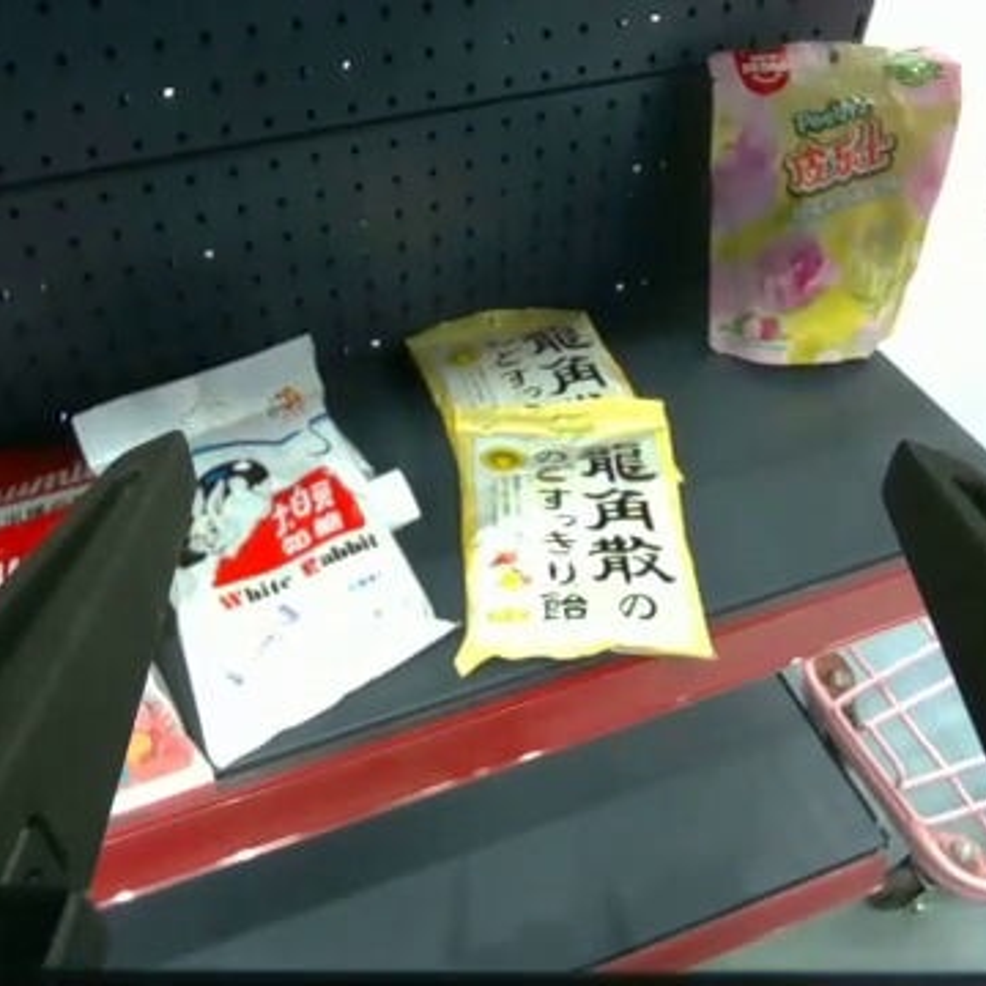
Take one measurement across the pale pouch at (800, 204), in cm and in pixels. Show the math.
Real size ≈ 14.8 cm
Edges: (710, 204), (932, 204)
Size in pixels = 932 − 710 = 222 px
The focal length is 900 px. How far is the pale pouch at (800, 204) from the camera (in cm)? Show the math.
Distance = focal length × real size ÷ size in pixels = 900 × 14.8 ÷ 222 = 60.0 cm
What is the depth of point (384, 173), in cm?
55.2
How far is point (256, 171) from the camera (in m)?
0.52
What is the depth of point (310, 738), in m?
0.44
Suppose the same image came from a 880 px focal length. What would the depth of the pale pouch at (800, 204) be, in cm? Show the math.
Distance = focal length × real size ÷ size in pixels = 880 × 14.8 ÷ 222 = 58.7 cm
